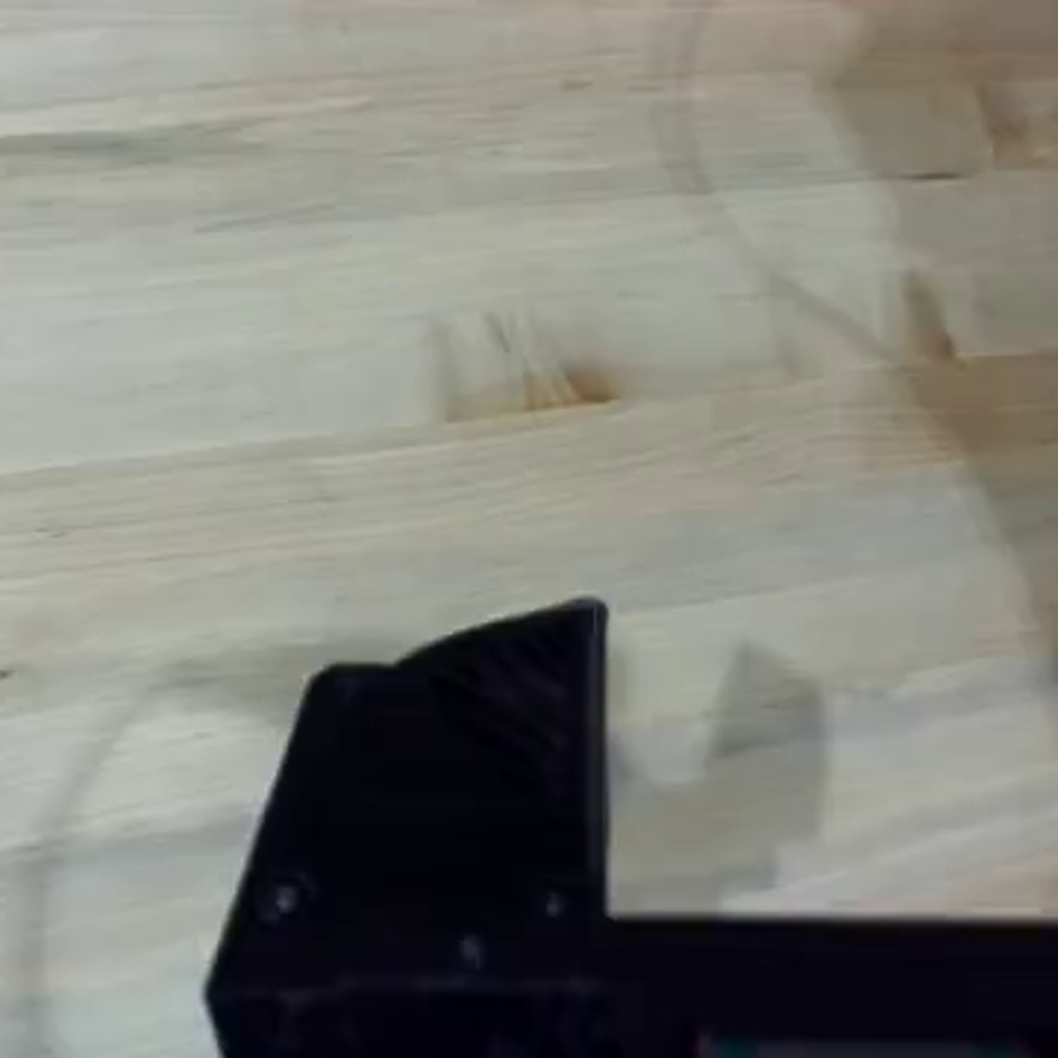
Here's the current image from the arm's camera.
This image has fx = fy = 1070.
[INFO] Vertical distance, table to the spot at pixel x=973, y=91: 0 centimetres
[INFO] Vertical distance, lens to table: 44 centimetres
